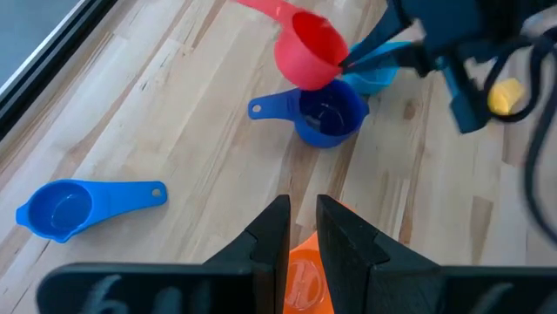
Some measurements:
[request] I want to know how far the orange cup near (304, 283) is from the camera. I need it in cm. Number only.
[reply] 32
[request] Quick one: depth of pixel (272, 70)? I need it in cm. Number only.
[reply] 42
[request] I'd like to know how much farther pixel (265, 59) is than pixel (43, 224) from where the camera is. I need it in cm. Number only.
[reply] 13
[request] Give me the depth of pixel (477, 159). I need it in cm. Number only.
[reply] 42
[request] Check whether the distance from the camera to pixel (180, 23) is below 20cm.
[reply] no
